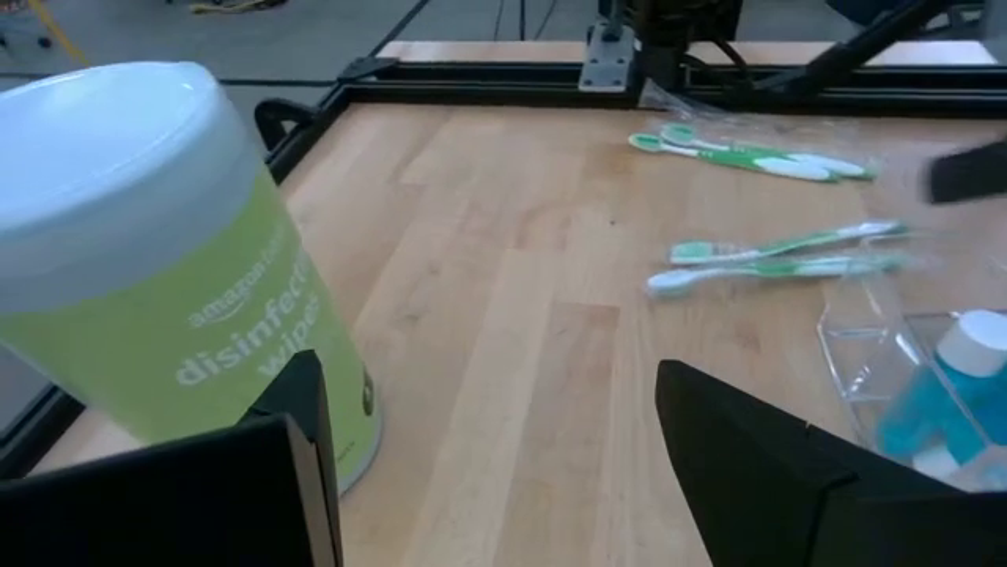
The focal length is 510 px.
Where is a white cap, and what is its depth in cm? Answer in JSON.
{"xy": [973, 340], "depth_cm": 21.0}
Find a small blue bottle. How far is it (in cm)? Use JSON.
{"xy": [924, 422], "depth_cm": 23.7}
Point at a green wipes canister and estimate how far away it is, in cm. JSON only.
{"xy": [165, 301], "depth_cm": 15.9}
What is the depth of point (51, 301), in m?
0.144
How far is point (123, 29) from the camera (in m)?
3.479
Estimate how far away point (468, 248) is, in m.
0.422
